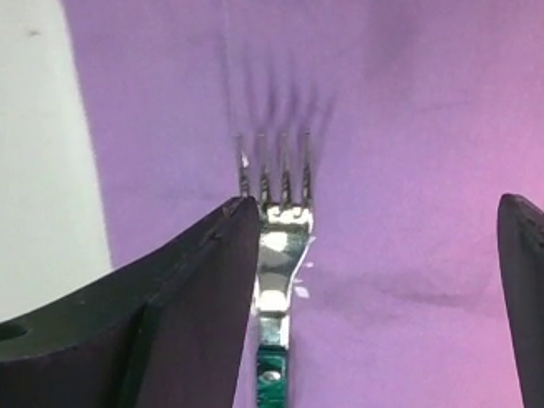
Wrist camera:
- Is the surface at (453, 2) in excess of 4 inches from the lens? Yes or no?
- yes
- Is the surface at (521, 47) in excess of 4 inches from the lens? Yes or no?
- yes
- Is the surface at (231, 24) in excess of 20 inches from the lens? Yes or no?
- no
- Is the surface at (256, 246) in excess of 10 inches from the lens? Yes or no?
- no
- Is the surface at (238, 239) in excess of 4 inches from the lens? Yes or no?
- yes
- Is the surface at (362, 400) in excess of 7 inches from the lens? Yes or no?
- yes
